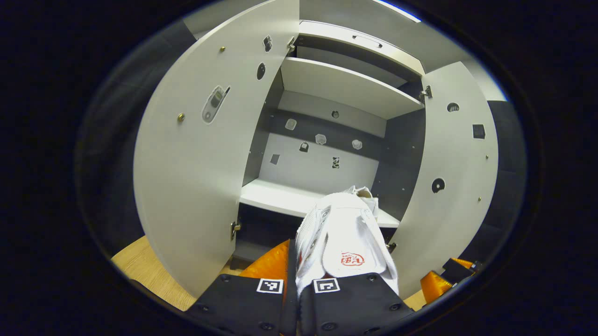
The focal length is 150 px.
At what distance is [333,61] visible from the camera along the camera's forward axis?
0.45 meters

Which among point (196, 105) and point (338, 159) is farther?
point (338, 159)

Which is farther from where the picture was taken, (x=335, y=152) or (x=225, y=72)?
(x=335, y=152)

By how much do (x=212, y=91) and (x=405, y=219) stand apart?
0.53 m

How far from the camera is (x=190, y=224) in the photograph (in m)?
0.14

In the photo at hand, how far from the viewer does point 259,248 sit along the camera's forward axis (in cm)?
39.9

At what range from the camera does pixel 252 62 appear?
0.17 meters

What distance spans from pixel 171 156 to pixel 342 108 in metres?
0.65

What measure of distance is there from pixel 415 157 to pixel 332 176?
0.36 metres

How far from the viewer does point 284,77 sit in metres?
0.46

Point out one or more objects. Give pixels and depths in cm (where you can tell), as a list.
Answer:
- white shoe [343, 237]
- shelf [280, 198]: 42.5 cm

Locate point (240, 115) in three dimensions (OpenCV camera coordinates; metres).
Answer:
(-0.099, -0.105, 0.227)

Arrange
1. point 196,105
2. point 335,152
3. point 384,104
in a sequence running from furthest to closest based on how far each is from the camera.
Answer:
point 335,152, point 384,104, point 196,105

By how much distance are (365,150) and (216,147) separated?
23.82 inches

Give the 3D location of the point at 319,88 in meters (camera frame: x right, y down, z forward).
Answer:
(0.083, -0.359, 0.493)

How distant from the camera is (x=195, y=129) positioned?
4.98 inches

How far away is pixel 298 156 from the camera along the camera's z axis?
0.62m

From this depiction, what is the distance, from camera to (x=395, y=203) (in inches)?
16.43
